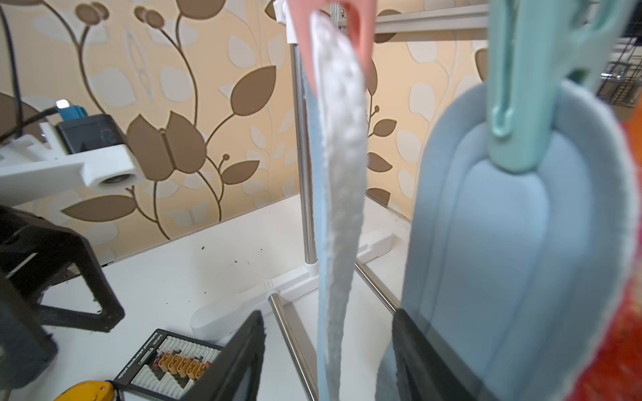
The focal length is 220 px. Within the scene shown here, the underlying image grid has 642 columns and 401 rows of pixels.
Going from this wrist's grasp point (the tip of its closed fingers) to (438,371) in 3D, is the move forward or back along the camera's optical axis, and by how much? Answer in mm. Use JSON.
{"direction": "back", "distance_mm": 29}

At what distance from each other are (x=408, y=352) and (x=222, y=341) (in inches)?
14.25

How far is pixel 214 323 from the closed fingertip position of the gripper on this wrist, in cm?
31.6

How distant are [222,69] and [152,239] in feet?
1.409

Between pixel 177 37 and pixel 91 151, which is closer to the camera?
pixel 91 151

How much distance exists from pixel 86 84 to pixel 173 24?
0.186 metres

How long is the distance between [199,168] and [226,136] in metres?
0.102

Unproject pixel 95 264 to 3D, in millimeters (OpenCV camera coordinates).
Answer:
(-201, 55, 194)

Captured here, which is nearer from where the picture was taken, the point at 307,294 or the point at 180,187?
the point at 307,294

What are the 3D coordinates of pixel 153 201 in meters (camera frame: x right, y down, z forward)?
(-0.416, 0.012, 0.538)

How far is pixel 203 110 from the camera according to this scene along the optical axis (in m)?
0.524

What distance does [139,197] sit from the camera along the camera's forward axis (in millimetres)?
519

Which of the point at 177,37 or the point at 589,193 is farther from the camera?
the point at 177,37

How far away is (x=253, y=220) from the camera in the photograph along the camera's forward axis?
1.964 feet

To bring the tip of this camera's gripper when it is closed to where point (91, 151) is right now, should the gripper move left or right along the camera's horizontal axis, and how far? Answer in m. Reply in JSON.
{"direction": "left", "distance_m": 0.166}

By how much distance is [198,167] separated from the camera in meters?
0.565

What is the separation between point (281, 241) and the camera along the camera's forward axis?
53.3 centimetres

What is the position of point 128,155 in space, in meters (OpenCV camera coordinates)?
(-0.148, -0.028, 0.168)

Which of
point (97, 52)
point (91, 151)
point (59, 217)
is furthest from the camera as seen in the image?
point (59, 217)

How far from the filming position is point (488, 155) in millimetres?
65

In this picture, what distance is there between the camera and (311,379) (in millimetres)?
302

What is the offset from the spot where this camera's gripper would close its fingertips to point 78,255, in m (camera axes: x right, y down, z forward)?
(-0.213, -0.004, 0.097)

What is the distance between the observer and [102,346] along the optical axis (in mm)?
341

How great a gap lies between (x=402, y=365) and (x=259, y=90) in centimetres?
61.7

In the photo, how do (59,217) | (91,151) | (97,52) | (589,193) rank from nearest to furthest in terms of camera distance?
(589,193), (91,151), (97,52), (59,217)

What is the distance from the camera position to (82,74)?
39.7 centimetres

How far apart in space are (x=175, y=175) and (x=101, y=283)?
0.408m
